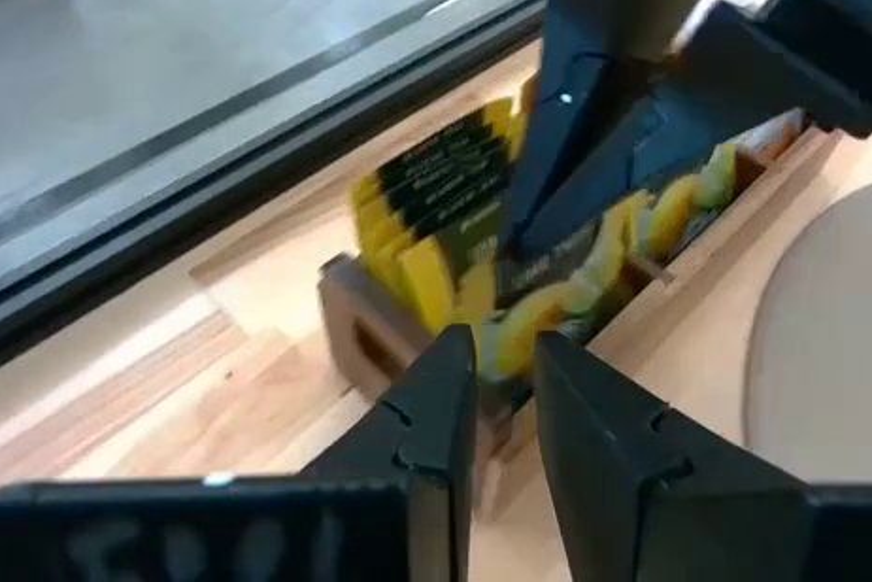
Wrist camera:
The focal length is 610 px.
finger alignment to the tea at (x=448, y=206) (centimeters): left: 1.3 / up: 0.7
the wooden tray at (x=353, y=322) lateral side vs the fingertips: left
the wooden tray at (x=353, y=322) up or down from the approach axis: down
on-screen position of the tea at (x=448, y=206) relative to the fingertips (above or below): above
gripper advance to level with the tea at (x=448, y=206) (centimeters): 6.9
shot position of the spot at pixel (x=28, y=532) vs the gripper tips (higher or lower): lower
